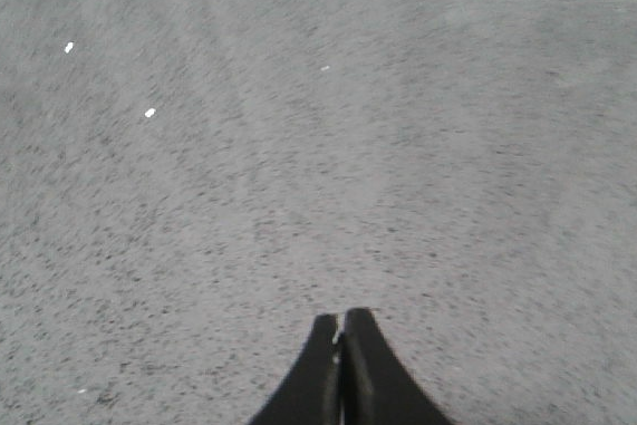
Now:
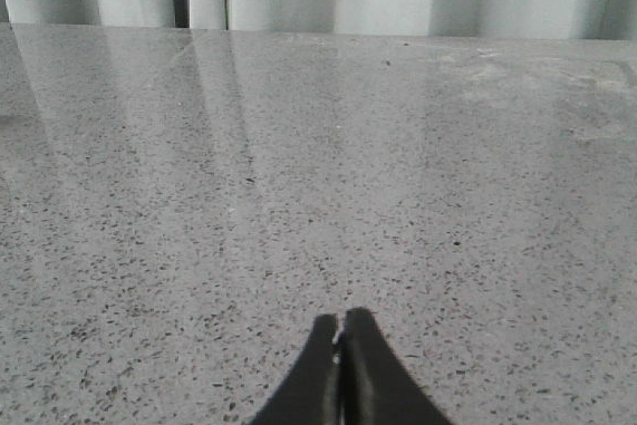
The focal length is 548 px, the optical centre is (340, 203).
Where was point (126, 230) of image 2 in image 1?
[123, 260]
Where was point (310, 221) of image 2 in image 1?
[295, 234]
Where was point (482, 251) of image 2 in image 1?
[455, 264]
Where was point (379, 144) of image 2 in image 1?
[358, 109]
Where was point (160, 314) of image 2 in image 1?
[172, 367]
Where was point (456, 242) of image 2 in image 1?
[432, 253]
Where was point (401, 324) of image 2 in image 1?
hidden
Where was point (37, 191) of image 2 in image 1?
[22, 212]
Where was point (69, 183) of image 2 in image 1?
[51, 197]
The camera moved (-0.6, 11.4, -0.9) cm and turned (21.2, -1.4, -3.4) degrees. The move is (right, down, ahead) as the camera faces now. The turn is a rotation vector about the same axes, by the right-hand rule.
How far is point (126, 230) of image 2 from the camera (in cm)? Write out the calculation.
In image 1: (123, 260)
Lens distortion: small
With the camera's turn undone = (123, 260) rotated by (-21.2, 1.4, 3.4) degrees = (106, 467)
Disparity in y = 467 - 230 = 237 px
Pixels from centre = 467 - 203 = 264 px
Depth = (focal length * move down - pixels from centre * move ahead) / disparity = (548 * 11.4 - 264 * (-0.9)) / 237 = (6247.2 - (-237.6)) / 237 = 6484.8 / 237 = 27.4 cm
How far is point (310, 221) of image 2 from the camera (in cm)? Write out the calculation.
In image 1: (295, 234)
Lens distortion: small
With the camera's turn undone = (295, 234) rotated by (-21.2, 1.4, 3.4) degrees = (297, 449)
Disparity in y = 449 - 221 = 228 px
Pixels from centre = 449 - 203 = 246 px
Depth = (focal length * move down - pixels from centre * move ahead) / disparity = (548 * 11.4 - 246 * (-0.9)) / 228 = (6247.2 - (-221.4)) / 228 = 6468.6 / 228 = 28.4 cm
